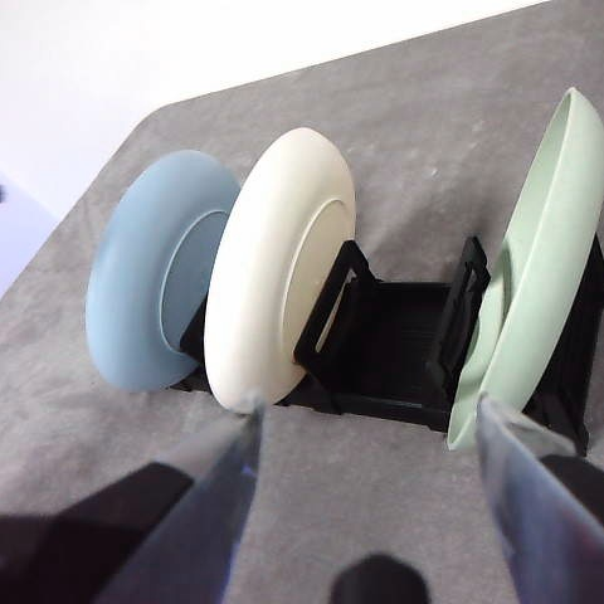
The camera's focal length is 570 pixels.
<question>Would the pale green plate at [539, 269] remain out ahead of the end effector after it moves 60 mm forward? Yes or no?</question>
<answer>Yes.</answer>
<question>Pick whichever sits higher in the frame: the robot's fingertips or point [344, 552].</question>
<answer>The robot's fingertips.</answer>
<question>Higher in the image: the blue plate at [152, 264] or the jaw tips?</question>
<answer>The blue plate at [152, 264].</answer>
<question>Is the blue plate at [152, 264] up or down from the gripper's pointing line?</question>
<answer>Down.</answer>
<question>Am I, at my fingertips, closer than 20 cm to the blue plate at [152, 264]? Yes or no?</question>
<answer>No.</answer>
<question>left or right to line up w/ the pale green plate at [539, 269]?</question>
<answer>right</answer>
